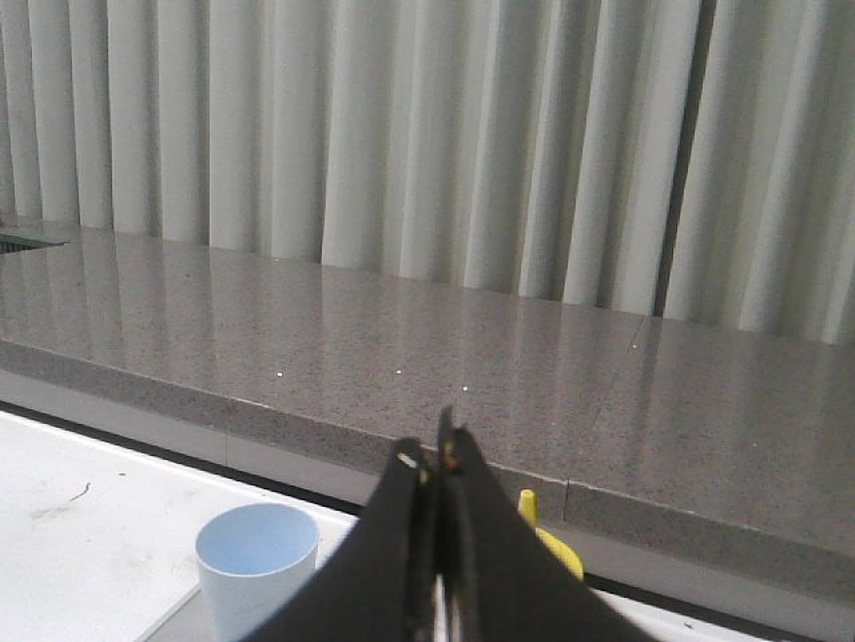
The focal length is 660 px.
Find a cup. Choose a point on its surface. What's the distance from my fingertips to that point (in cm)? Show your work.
Where the fingertips would meet: at (440, 486), depth: about 11.7 cm
Cup: at (257, 549), depth: about 43.7 cm
Ahead = object depth - fingertip depth = 43.7 - 11.7 = 32.0 cm
Right of the fingertips: about -11.3 cm
Down from the fingertips: about 12.8 cm
Straight-line distance = sqrt(ahead^2 + right^2 + down^2) = sqrt(32.0^2 + (-11.3)^2 + 12.8^2) = 36.3 cm
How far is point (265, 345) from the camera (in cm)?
84.3
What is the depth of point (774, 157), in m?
0.981
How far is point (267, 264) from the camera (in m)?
1.331
